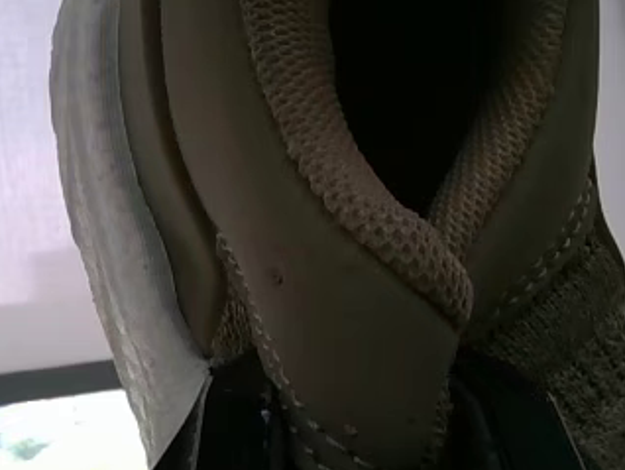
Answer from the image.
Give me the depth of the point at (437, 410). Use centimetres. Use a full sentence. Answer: The point at (437, 410) has a depth from the camera of 7 cm.
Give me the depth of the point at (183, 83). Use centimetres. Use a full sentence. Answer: The point at (183, 83) has a depth from the camera of 7 cm.
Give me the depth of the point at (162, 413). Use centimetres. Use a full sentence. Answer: The point at (162, 413) has a depth from the camera of 10 cm.
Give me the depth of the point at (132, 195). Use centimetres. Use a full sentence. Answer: The point at (132, 195) has a depth from the camera of 10 cm.
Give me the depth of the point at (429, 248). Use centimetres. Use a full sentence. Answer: The point at (429, 248) has a depth from the camera of 6 cm.
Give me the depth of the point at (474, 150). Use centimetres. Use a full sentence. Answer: The point at (474, 150) has a depth from the camera of 8 cm.
